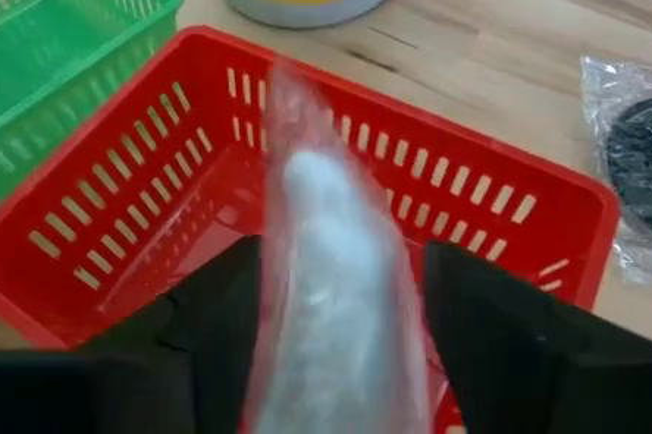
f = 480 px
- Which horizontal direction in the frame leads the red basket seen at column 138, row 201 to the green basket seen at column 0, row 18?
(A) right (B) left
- (B)
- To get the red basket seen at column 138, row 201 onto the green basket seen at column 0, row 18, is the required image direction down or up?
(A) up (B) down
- (A)
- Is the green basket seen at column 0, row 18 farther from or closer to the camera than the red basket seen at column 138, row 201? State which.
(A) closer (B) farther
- (B)
